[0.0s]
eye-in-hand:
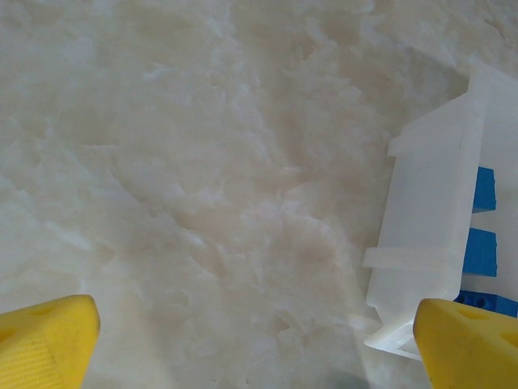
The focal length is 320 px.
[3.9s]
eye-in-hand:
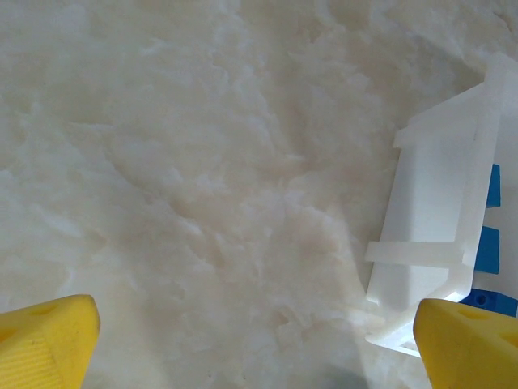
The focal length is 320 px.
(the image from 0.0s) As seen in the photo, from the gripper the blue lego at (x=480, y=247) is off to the right.
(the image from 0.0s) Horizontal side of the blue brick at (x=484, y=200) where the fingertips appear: left
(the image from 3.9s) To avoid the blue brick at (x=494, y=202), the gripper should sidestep left.
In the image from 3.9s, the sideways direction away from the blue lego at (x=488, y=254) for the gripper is left.
